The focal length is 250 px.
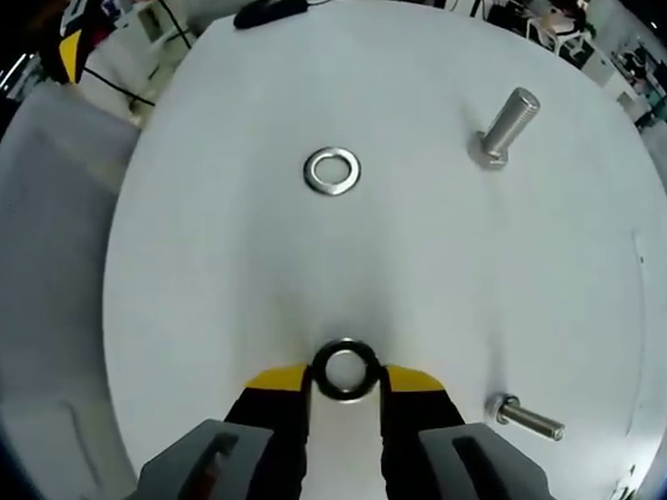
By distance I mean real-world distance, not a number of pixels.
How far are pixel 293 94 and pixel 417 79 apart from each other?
0.11 m

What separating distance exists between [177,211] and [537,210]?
26.1 cm

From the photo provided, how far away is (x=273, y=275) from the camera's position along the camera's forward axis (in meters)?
0.13

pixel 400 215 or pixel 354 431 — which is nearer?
pixel 354 431

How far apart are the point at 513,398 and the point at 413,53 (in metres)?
0.31

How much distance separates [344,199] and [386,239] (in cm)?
3.4

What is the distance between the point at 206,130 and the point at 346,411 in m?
0.22

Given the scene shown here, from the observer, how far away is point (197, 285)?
133 mm

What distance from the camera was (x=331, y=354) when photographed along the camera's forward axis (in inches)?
4.70

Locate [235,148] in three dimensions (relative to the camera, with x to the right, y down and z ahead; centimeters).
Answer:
(-6.9, -7.3, 15.9)

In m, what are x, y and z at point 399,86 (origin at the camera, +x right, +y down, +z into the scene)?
(0.055, -0.140, 0.174)

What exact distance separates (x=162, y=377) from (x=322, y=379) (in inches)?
4.13

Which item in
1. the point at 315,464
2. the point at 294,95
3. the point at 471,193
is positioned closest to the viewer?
the point at 315,464

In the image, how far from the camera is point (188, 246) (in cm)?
13.9

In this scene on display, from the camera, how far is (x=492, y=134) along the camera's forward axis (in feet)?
0.43

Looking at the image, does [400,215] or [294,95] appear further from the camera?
[294,95]

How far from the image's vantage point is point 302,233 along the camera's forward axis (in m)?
0.14

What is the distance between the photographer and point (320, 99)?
6.69 inches

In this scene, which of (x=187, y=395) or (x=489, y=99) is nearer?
(x=187, y=395)

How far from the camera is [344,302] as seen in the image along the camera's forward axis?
0.13 metres

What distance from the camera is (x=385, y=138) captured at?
0.515 feet

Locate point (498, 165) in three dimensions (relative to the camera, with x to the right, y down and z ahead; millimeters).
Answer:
(118, -62, 144)

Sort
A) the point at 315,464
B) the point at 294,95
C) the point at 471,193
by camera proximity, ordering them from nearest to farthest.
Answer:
the point at 315,464 → the point at 471,193 → the point at 294,95
